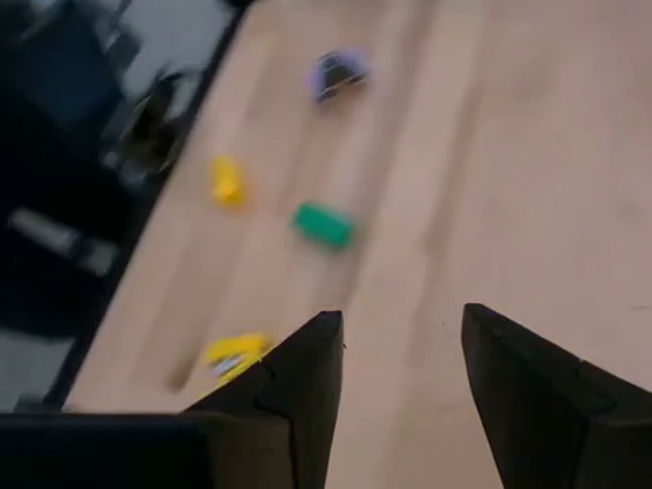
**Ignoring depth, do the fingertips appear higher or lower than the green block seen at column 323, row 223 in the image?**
lower

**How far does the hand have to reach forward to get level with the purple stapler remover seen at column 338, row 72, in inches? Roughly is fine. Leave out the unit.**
10

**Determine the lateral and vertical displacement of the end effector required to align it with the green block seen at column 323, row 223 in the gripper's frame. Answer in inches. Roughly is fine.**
1 left and 1 down

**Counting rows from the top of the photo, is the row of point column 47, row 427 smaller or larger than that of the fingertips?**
larger

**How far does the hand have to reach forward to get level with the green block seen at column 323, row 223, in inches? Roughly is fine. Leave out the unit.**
7

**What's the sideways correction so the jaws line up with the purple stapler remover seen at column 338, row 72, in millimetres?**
27 left

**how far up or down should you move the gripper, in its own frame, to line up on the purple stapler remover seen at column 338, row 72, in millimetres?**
63 up

